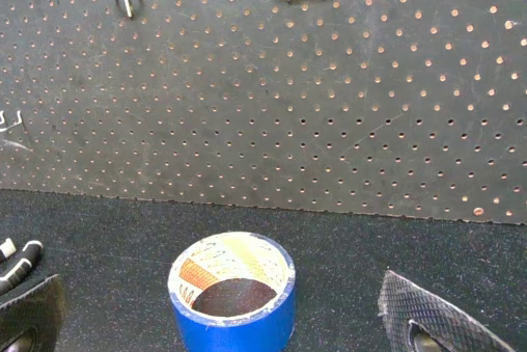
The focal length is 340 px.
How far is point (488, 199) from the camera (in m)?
0.326
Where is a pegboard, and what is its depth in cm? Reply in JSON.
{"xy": [356, 102], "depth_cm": 32.4}
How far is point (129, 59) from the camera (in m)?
0.367
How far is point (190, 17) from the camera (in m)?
0.330
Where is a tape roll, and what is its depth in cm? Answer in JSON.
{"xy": [231, 275], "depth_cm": 30.1}
